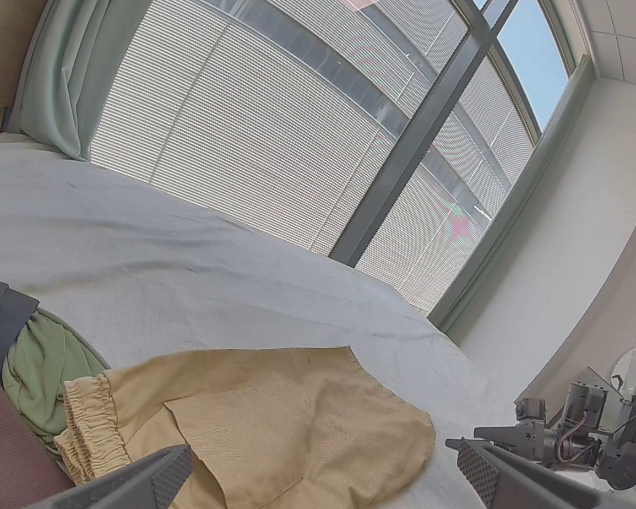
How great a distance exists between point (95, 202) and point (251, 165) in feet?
2.436

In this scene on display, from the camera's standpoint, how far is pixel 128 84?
0.845 metres

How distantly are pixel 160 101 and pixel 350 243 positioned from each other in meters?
1.105

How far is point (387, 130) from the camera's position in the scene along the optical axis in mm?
1468

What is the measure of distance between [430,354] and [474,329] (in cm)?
131.4

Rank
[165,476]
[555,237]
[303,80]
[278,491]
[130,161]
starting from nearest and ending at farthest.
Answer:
[165,476], [278,491], [130,161], [303,80], [555,237]

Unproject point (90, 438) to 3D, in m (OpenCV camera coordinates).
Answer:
(-0.151, 0.112, 0.128)

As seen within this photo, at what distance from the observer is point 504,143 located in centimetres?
179.8

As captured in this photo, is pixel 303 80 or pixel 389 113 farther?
pixel 389 113

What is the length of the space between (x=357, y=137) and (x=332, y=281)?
79.0cm

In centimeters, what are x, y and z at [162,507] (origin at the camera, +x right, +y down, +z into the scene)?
(-4.7, 7.2, 5.6)

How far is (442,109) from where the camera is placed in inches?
54.37

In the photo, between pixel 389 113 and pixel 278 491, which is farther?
pixel 389 113

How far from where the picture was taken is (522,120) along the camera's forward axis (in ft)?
5.958

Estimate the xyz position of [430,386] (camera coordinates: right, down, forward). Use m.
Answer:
(0.281, 0.318, 0.624)

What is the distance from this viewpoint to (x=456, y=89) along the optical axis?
1360 millimetres

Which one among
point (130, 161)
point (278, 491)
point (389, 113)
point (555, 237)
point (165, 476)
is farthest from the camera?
point (555, 237)

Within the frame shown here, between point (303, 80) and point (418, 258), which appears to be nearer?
point (303, 80)

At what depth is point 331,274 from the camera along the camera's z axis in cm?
114.2

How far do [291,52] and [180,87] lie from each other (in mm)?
479

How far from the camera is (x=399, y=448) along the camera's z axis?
325 millimetres

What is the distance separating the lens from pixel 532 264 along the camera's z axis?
1.753 m

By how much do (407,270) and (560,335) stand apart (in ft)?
3.817
